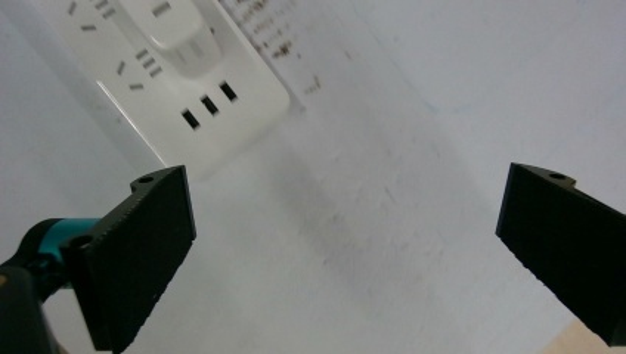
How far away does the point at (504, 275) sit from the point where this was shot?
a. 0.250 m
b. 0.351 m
a
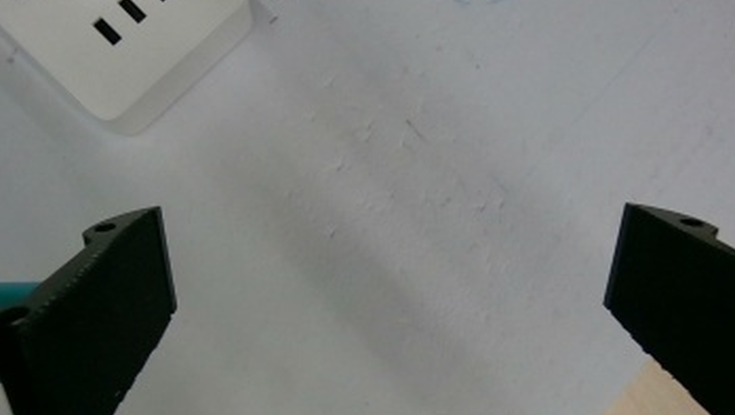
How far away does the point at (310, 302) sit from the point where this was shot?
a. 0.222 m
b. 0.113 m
a
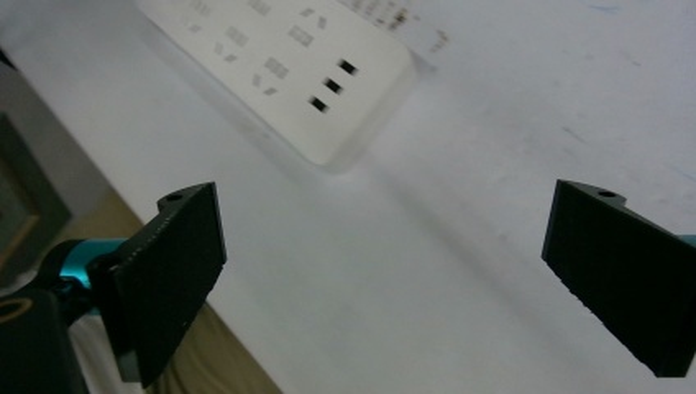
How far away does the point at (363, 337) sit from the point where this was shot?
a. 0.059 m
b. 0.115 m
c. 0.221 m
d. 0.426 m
c
